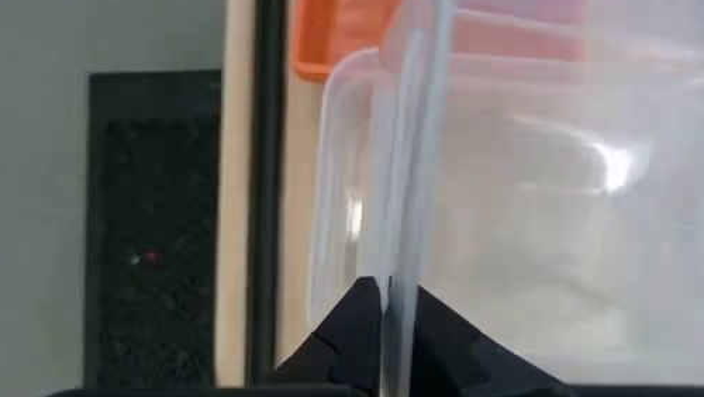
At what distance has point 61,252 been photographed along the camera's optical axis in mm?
1192

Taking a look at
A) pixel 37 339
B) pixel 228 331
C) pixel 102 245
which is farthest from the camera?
pixel 37 339

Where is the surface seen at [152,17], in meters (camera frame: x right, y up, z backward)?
(-0.545, 0.493, -1.243)

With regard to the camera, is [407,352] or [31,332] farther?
[31,332]

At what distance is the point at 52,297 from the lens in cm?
118.2

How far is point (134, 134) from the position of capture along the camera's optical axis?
2.060 feet

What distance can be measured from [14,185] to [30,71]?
31.9 cm

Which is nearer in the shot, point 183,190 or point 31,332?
point 183,190

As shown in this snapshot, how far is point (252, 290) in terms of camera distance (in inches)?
12.91

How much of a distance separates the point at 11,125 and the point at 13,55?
198 mm

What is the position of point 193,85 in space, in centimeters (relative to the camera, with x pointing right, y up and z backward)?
(-22.0, 15.6, -63.0)

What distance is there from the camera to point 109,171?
0.623 meters

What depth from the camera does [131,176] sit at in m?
0.621

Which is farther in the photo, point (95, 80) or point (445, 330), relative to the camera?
point (95, 80)

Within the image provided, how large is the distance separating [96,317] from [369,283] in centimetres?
63.2

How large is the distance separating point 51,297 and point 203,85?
92.3 cm

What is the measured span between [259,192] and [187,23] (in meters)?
1.094

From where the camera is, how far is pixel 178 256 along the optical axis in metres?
0.606

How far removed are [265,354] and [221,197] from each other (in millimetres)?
121

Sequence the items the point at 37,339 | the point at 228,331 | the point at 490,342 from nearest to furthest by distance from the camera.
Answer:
the point at 490,342 → the point at 228,331 → the point at 37,339

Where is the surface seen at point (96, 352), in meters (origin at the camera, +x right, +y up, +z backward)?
(-0.350, -0.211, -0.599)

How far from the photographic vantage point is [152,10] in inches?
49.03

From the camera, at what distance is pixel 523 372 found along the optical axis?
0.061 metres
